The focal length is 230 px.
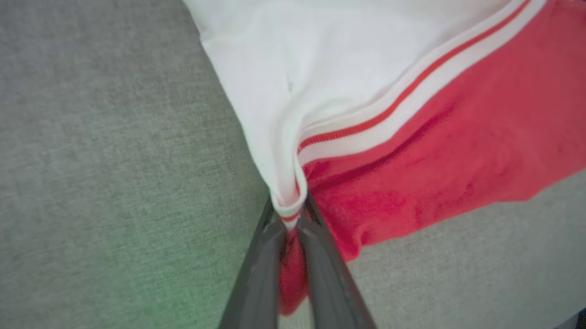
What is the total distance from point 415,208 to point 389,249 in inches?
1.08

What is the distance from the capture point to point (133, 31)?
8.8cm

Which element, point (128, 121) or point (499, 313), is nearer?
point (128, 121)

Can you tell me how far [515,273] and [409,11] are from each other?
181mm

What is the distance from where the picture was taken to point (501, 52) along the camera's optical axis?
117mm

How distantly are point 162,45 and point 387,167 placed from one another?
115 mm

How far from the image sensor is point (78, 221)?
0.290 feet

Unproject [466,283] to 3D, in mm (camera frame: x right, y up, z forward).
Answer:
(109, -79, 135)

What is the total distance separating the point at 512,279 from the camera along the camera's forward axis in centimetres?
14.3

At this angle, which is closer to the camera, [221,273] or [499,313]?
[221,273]

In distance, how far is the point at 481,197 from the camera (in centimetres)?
12.5

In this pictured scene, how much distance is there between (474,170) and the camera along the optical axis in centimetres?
12.2

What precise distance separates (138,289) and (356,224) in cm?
10.2

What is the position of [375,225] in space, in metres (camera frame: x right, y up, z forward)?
(0.043, -0.035, 0.114)

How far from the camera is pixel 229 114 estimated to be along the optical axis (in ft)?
0.318

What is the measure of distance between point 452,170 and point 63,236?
0.607 ft

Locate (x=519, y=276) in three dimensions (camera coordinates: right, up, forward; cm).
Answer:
(15.6, -8.2, 14.4)

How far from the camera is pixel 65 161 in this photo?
0.284 feet

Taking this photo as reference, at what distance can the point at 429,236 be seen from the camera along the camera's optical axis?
0.128 metres

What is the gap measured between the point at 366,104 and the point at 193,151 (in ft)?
0.264

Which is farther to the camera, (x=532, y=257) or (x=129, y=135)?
(x=532, y=257)
